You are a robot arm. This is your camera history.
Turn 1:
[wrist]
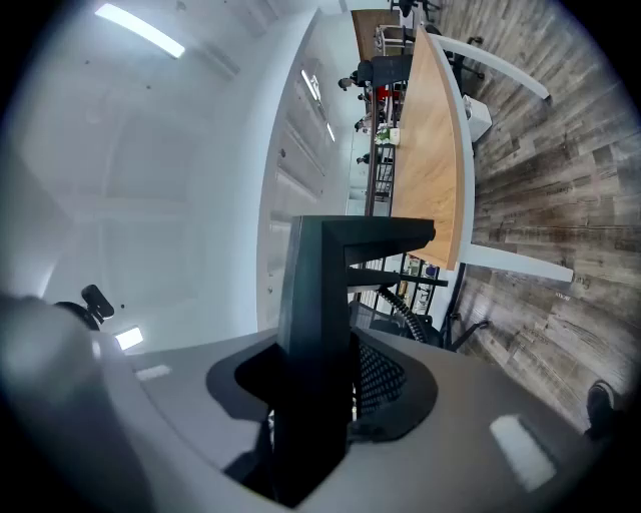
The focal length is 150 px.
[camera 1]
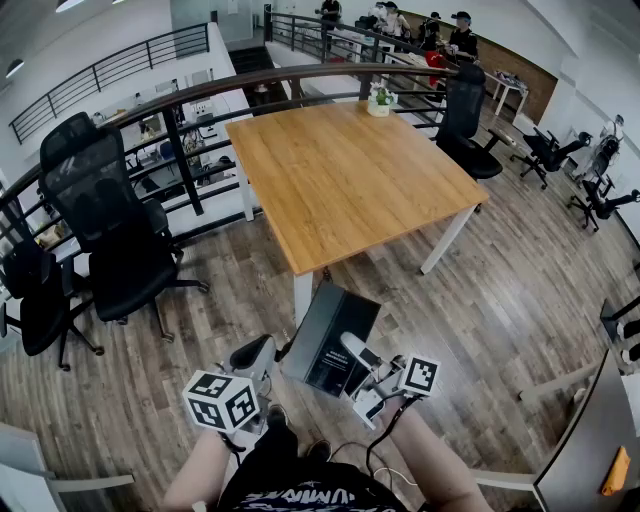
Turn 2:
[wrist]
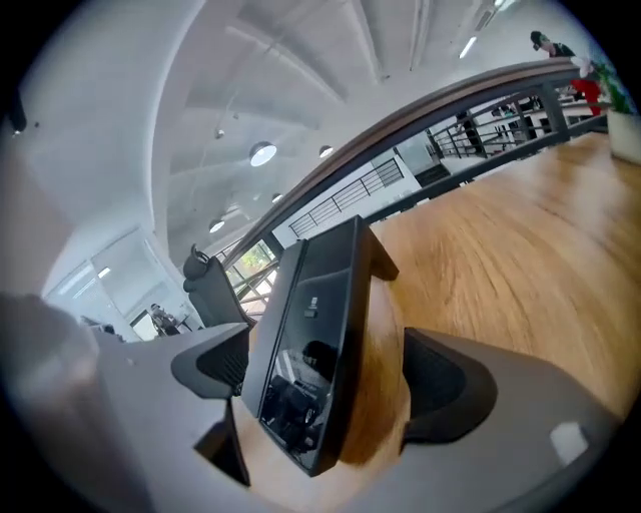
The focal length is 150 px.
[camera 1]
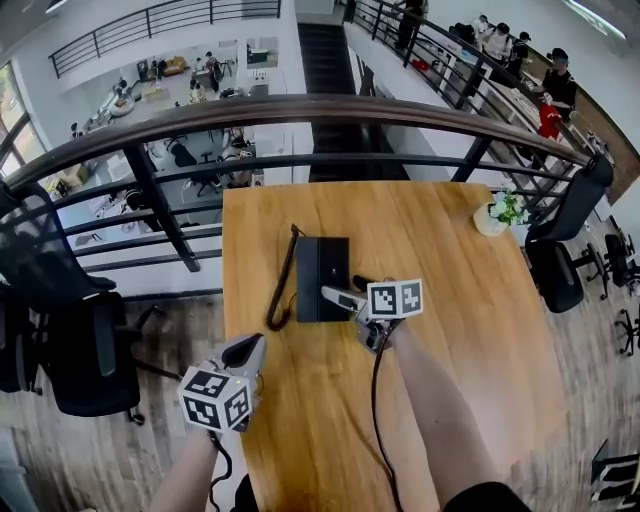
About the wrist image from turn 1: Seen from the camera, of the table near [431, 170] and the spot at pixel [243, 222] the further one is the spot at pixel [243, 222].
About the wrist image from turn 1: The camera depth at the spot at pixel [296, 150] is 4.6 m.
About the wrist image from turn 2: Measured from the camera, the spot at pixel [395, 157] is 4.9 m away.
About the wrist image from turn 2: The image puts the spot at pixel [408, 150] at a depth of 4.7 m.
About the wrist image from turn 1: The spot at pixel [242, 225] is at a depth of 1.7 m.
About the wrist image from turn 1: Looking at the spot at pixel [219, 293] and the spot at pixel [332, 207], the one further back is the spot at pixel [332, 207].
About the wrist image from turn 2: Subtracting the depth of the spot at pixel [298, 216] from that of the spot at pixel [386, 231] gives -7.0 m.
